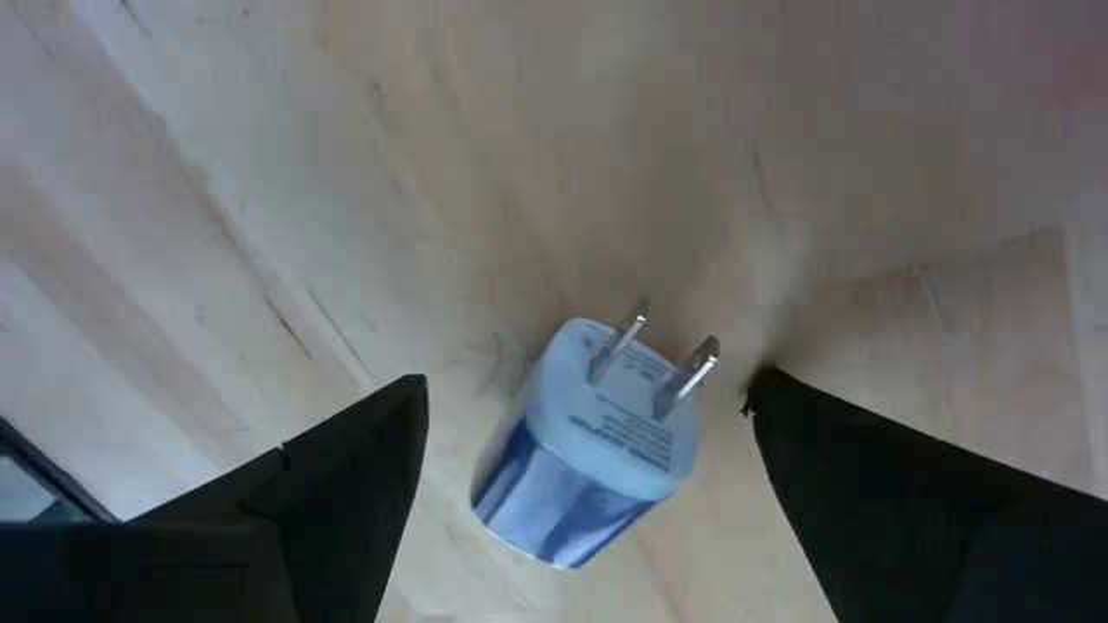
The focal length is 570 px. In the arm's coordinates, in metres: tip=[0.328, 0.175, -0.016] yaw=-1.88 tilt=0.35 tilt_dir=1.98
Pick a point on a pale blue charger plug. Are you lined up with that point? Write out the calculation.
Pale blue charger plug: pixel (598, 440)
Where the gripper would land: (607, 407)
Gap right in the picture ≈ 0.003 m
Gap up in the picture ≈ 0.018 m (measured parallel to the ground, though from here the point appears below the landing spot)
Picture right, in the arm's axes = (cos(yaw), sin(yaw)) = (cos(-1.88), sin(-1.88)) = (-0.304, -0.953)
Picture up, in the arm's axes = (-sin(yaw), cos(yaw)) = (0.953, -0.304)
Move = gap right * picture right + gap up * picture up = 0.003 * (-0.304, -0.953) + 0.018 * (0.953, -0.304) = (0.016, -0.008) m
Target = tip + move = (0.328, 0.175) + (0.016, -0.008) = (0.344, 0.167) m
Length of the move = sqrt(0.016^2 + (-0.008)^2) = 0.018 m
Lined up (within 0.02 m)? 0.018 < 0.02, so yes
